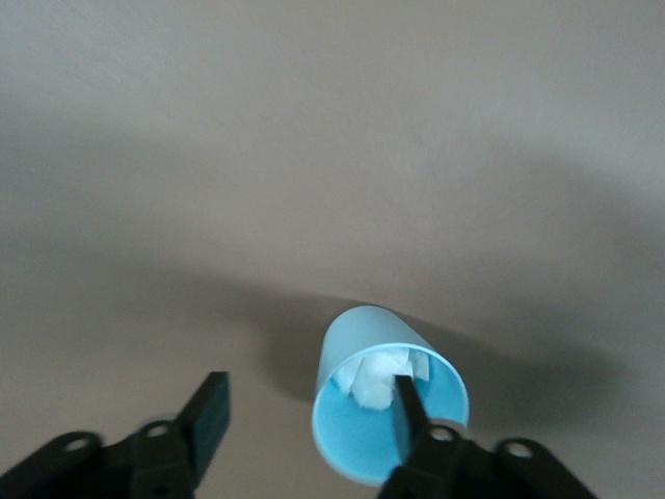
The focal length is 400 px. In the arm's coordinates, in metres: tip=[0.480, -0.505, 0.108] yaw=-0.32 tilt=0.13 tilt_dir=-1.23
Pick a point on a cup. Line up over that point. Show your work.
Cup: pixel (354, 437)
Spot straight below the gripper: (307, 316)
Gap right in the picture ≈ 0.023 m
Gap up in the picture ≈ -0.044 m
Picture right, in the arm's axes = (cos(yaw), sin(yaw)) = (cos(-0.32), sin(-0.32)) = (0.949, -0.315)
Picture up, in the arm's axes = (-sin(yaw), cos(yaw)) = (0.315, 0.949)
Move = gap right × picture right + gap up × picture up = 0.023 × (0.949, -0.315) + (-0.044) × (0.315, 0.949) = (0.008, -0.049) m
Target = tip + move = (0.480, -0.505) + (0.008, -0.049) = (0.488, -0.554) m
Length of the move = √(0.008² + (-0.049)²) = 0.050 m
Lined up already (within 0.02 m)? 0.050 ≥ 0.02, so no
